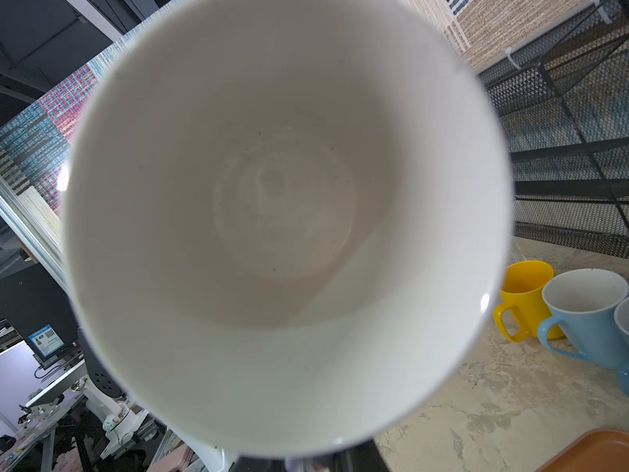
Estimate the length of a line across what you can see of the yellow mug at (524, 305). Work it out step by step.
Real span ≈ 13.2 cm
Endpoints: (514, 342), (538, 261)
Apparent span = √((538 - 514)² + (342 - 261)²) = 84 px
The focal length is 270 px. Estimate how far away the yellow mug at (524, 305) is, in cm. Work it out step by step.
Distance = focal length · real span / apparent span = 270 · 13.2 / 84 = 42.4 cm
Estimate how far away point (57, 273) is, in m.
0.655
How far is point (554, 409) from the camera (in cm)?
35.5
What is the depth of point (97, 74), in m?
0.628
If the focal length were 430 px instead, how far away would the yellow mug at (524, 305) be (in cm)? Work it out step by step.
Distance = focal length · real span / apparent span = 430 · 13.2 / 84 = 67.6 cm
